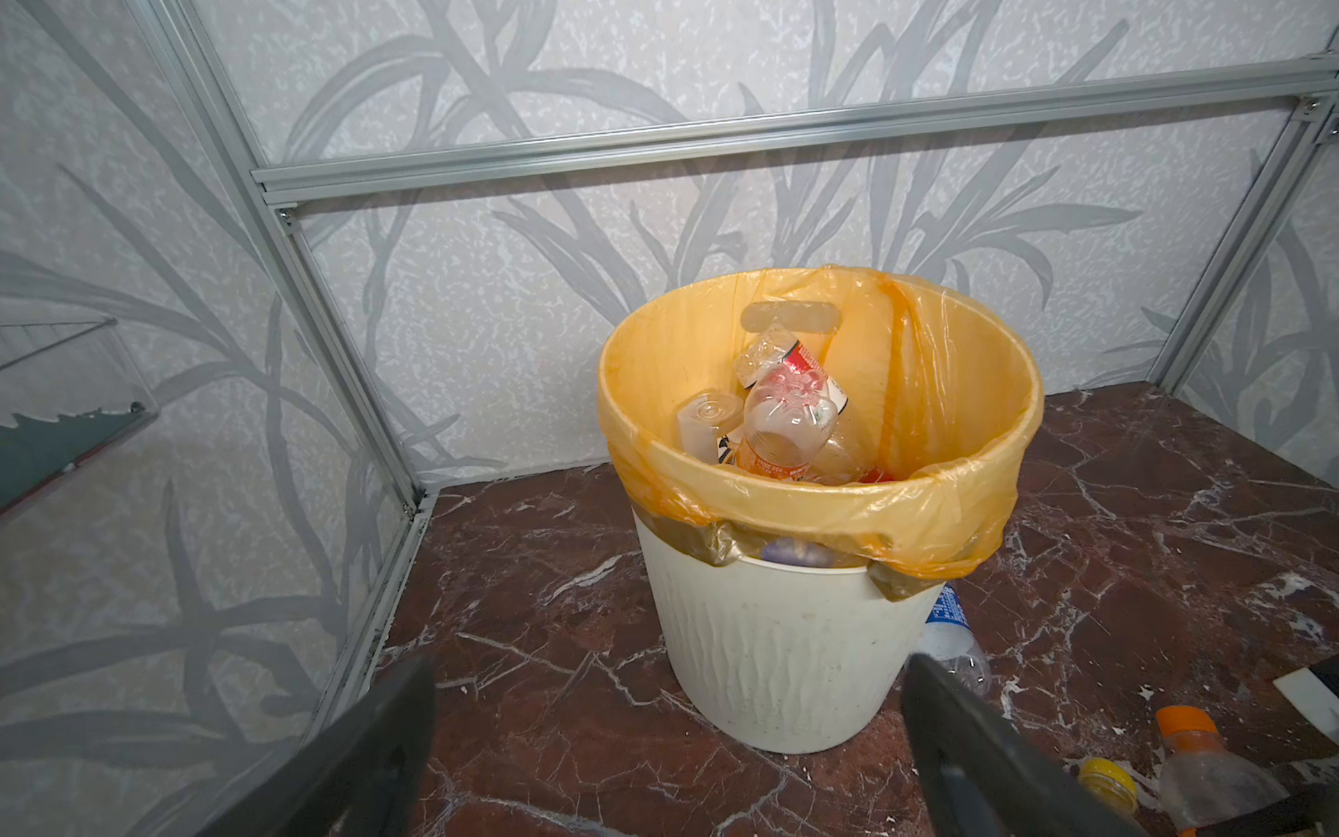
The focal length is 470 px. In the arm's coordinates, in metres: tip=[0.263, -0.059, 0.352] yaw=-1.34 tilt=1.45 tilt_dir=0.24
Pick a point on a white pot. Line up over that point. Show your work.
White pot: pixel (788, 643)
Where the gripper would land: below the image
Gap right in the image ~ 0.065 m
Gap up in the image ~ 0.114 m
Image right, in the arm's axes = (cos(yaw), sin(yaw)) = (cos(-1.34), sin(-1.34)) = (0.229, -0.973)
Image up, in the arm's axes = (-sin(yaw), cos(yaw)) = (0.973, 0.229)
Move = gap right * image right + gap up * image up = 0.065 * (0.229, -0.973) + 0.114 * (0.973, 0.229) = (0.126, -0.037) m
Target = tip + move = (0.263, -0.059) + (0.126, -0.037) = (0.389, -0.096) m
Length of the move = sqrt(0.126**2 + (-0.037)**2) = 0.131 m
Lined up before moving (within 0.02 m)? 0.131 >= 0.02, so no
